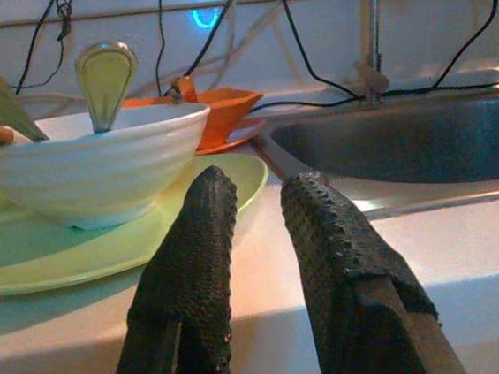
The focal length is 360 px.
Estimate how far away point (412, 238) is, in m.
0.18
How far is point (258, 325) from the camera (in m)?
0.15
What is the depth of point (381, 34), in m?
0.65
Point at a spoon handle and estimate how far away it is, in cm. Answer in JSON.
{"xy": [104, 80], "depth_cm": 18.1}
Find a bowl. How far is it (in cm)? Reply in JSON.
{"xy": [88, 167], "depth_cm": 18.3}
